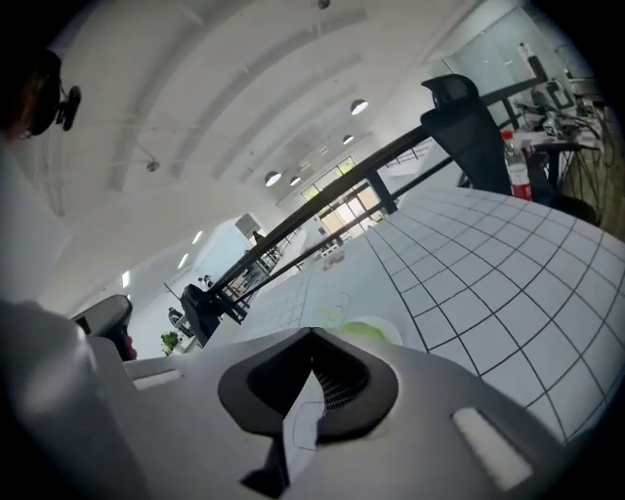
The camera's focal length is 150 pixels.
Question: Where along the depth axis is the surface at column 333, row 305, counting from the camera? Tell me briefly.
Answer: 40.1 cm, roughly.

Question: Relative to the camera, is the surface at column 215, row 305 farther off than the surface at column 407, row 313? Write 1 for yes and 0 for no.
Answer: 1

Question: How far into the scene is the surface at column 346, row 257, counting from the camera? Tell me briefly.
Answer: 58.9 cm.

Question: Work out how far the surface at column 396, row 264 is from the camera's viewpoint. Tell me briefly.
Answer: Close to 36.6 cm.

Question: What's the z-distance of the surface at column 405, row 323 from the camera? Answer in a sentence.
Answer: That's 22.6 cm.

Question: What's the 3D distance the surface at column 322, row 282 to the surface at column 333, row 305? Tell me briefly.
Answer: Looks like 15.0 cm.

